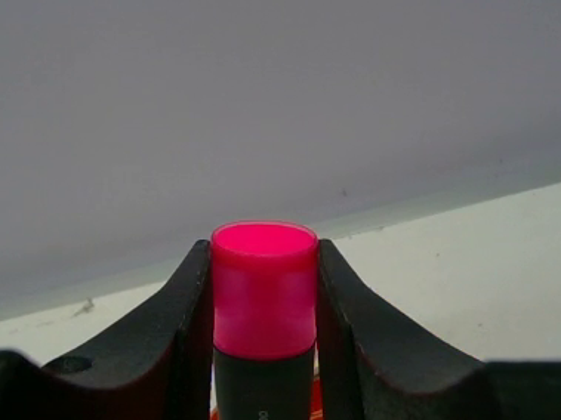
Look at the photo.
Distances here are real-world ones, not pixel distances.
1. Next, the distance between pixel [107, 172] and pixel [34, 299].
5.6 inches
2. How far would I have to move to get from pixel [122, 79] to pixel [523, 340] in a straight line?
11.6 inches
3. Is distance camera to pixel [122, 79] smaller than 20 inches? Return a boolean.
true
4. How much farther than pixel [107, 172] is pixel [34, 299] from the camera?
2.6 inches
